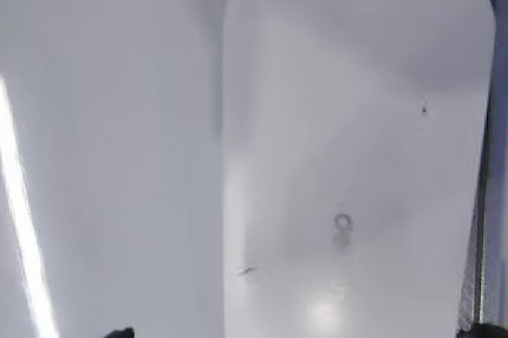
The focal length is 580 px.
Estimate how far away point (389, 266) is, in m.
0.14
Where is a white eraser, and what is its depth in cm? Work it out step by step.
Pixel: (352, 205)
Opposite edges: (223, 218), (471, 218)
Span in the image = 471 − 223 = 248 px
True span ≈ 6.0 cm
Depth = focal length × true span / span in the image = 580 × 6.0 / 248 = 14.0 cm
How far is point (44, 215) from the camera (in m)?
0.19
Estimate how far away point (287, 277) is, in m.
0.15
